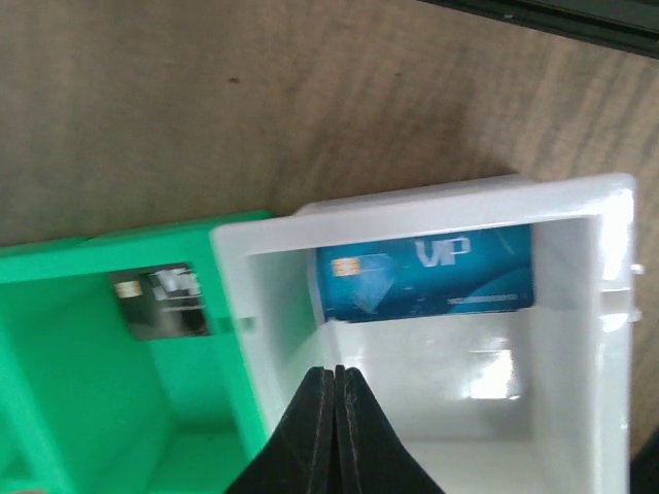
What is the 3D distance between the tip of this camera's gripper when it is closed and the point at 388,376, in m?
0.136

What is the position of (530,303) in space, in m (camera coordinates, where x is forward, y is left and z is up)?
(0.171, -0.087, -0.024)

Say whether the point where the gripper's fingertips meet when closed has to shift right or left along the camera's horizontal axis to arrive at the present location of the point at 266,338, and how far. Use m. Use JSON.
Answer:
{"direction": "left", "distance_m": 0.023}

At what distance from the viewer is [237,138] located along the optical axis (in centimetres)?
20.1

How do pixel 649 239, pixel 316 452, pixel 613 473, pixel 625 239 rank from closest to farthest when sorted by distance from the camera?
pixel 316 452 < pixel 625 239 < pixel 613 473 < pixel 649 239

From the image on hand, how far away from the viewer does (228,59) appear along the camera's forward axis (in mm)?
190

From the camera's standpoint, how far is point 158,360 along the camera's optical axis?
254mm

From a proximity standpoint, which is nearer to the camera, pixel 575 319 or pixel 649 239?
pixel 575 319

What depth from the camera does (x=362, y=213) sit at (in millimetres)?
117

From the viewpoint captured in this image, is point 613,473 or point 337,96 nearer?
point 613,473

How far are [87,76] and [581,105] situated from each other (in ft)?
0.779

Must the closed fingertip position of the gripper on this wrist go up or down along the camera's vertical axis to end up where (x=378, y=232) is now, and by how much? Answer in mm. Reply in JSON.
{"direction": "up", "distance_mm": 39}

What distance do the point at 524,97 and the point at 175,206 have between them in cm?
18.0

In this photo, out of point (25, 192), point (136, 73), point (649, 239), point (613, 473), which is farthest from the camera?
point (25, 192)

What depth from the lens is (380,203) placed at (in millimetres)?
122

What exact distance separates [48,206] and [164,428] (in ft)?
0.512

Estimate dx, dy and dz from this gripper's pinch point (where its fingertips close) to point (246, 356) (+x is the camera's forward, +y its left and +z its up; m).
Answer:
(0.046, 0.030, -0.004)

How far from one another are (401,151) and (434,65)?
0.039 metres

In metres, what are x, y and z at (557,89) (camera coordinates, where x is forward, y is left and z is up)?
(0.164, -0.095, 0.065)

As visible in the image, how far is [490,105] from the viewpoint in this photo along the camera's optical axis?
17.1 cm

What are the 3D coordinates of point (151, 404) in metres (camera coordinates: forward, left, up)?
(0.247, 0.109, -0.098)

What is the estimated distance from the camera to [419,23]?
167mm

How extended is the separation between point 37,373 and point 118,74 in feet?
0.492

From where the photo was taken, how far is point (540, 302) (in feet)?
0.542

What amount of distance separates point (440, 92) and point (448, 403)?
16.1 centimetres

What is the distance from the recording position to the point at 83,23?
0.200 metres

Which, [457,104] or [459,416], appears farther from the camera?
[459,416]
